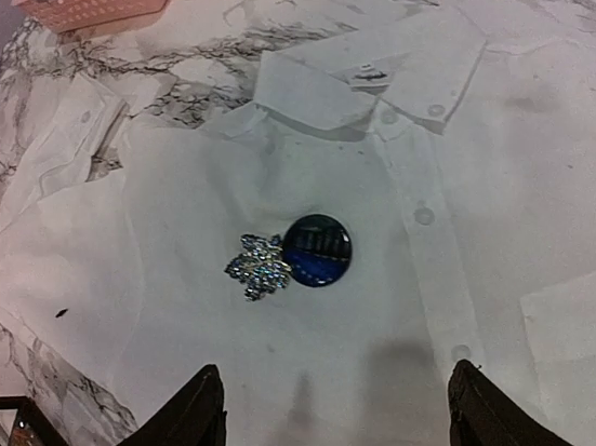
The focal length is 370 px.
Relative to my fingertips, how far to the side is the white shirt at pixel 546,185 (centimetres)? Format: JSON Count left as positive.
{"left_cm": -14.0}
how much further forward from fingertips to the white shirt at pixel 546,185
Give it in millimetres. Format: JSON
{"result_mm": 132}
